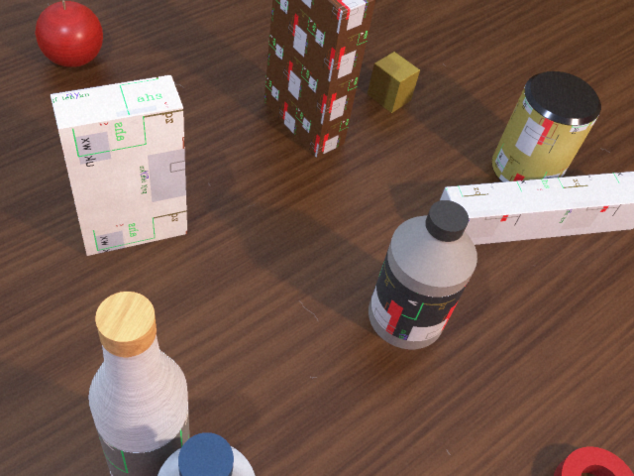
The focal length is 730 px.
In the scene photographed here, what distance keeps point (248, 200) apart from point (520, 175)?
0.279m

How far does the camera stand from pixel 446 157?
0.797 m

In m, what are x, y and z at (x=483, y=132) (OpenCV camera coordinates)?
(0.186, -0.118, 0.827)

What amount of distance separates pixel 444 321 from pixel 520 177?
0.694 feet

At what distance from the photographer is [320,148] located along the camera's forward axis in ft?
2.510

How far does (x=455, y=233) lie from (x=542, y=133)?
0.218 metres

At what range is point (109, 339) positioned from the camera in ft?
1.209

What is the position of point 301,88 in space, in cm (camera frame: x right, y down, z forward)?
(-1.5, -15.0, 73.6)

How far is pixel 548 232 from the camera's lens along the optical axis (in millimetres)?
738

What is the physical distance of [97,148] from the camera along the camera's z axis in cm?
56.5

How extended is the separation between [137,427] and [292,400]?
20.1cm

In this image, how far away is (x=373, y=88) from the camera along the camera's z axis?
2.714ft

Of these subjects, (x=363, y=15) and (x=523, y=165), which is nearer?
(x=363, y=15)

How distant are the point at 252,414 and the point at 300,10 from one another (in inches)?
14.33

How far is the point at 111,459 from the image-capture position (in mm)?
479

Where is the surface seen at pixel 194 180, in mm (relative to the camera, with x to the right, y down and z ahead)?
(-123, -57, 735)

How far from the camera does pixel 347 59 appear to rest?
0.682 metres

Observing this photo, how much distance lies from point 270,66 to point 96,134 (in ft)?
0.865

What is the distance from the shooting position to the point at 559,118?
69.2 centimetres
